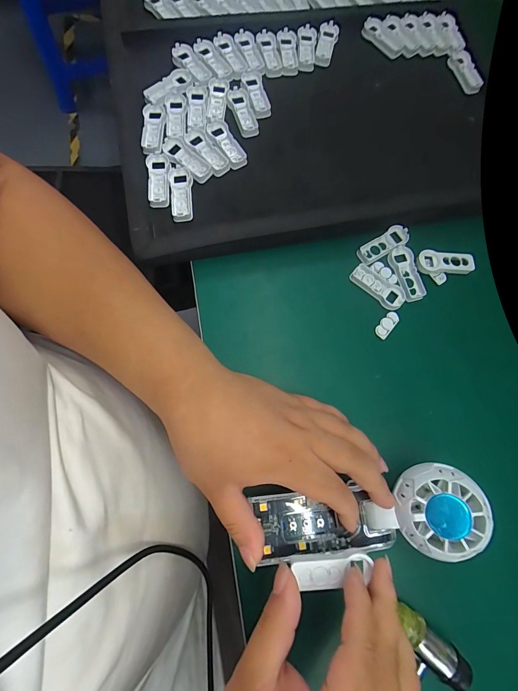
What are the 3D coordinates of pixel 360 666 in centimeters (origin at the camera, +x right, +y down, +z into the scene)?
(5.2, 16.5, 16.9)

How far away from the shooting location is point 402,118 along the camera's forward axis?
35.2cm

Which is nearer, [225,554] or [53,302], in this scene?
[53,302]

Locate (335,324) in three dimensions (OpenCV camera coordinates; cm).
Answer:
(7.7, -2.1, 32.9)

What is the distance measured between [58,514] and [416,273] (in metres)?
0.354

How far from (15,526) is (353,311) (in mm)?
301

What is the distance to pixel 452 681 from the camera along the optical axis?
230 mm

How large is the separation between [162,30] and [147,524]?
1.591ft

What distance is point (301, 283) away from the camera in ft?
1.056

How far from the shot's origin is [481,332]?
0.379 m

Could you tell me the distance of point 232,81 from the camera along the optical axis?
0.350 metres

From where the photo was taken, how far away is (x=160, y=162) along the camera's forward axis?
32.6 cm

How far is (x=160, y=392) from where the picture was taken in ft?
0.782

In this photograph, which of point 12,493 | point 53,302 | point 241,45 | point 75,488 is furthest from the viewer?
point 241,45

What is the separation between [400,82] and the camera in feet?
1.232

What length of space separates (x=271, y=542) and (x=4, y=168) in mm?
346

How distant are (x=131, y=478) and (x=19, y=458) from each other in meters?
0.092

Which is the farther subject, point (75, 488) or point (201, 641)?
point (201, 641)

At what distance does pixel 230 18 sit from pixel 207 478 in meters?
0.478

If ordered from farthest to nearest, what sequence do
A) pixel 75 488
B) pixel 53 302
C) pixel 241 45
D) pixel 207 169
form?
pixel 241 45 > pixel 207 169 > pixel 53 302 > pixel 75 488

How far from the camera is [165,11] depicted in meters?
0.369

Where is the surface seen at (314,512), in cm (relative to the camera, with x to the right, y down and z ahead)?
(4.2, 12.6, 24.9)

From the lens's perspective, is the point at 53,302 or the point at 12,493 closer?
the point at 12,493
